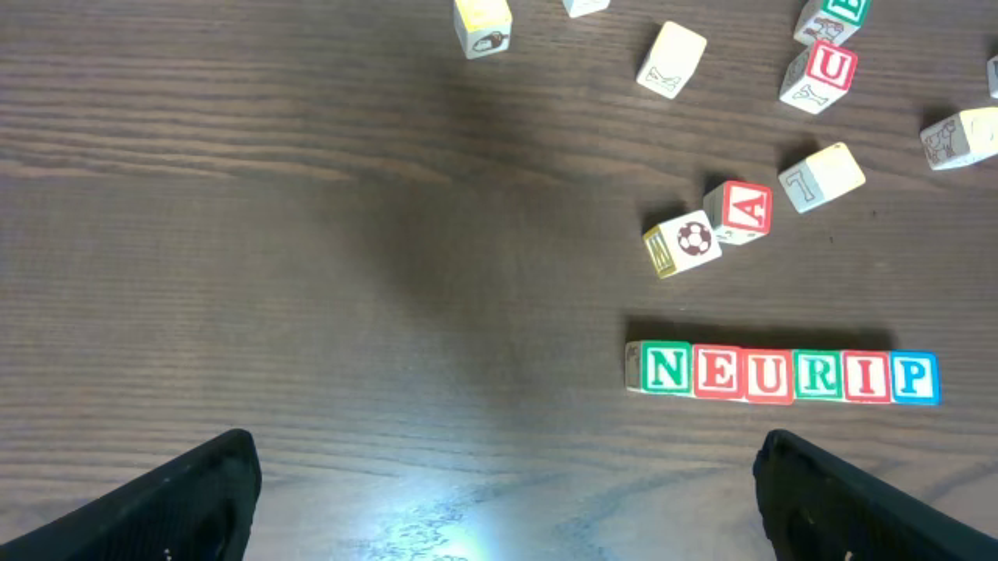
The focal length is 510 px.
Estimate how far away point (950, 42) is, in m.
0.371
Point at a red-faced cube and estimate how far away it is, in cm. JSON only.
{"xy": [739, 201], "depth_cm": 30.5}
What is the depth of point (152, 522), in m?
0.072
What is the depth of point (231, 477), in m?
0.089
